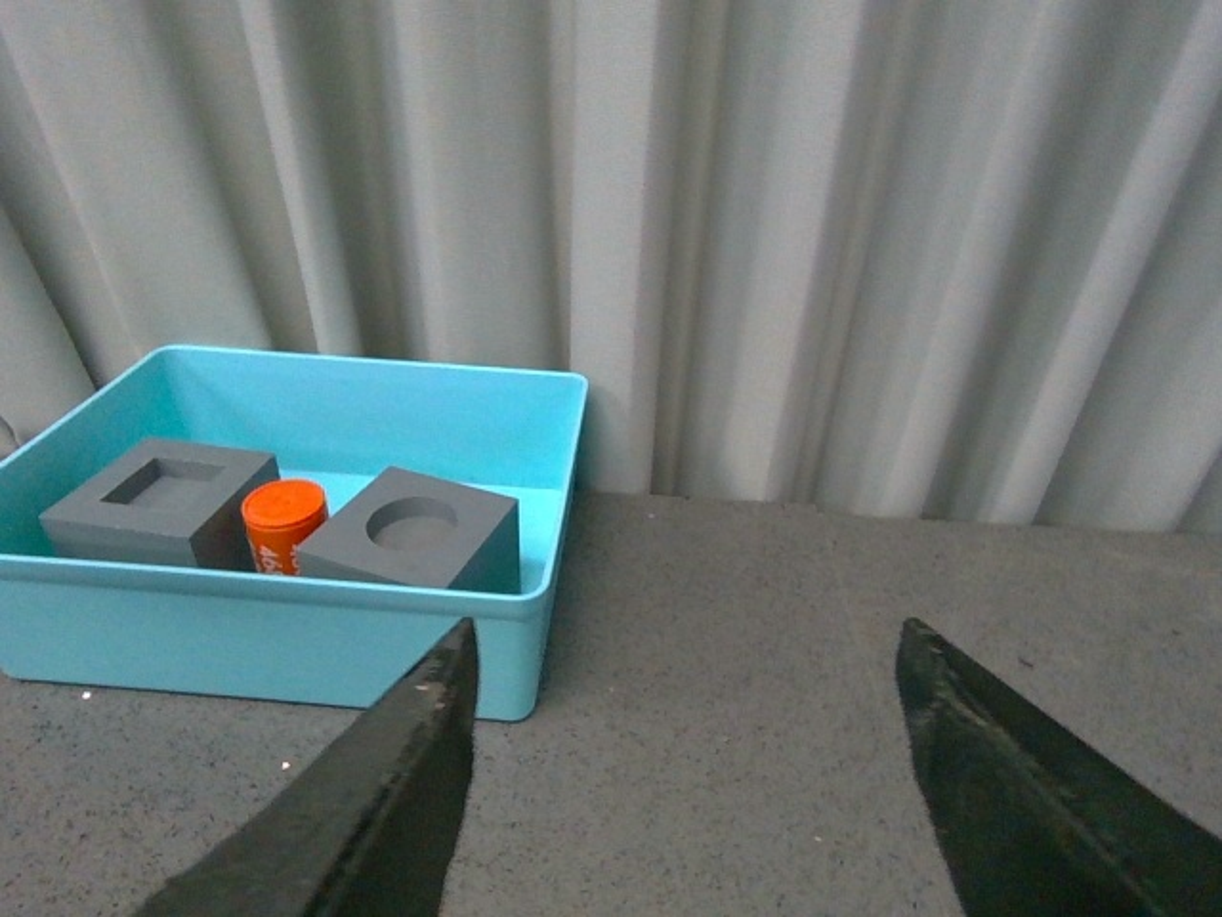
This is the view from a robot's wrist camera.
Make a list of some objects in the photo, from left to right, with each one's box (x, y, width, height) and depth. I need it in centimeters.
- blue plastic bin: [0, 346, 588, 374]; 57.8 cm
- gray block: [40, 437, 239, 134]; 44.9 cm
- orange pill bottle: [242, 480, 86, 95]; 42.4 cm
- gray block: [298, 468, 223, 126]; 44.0 cm

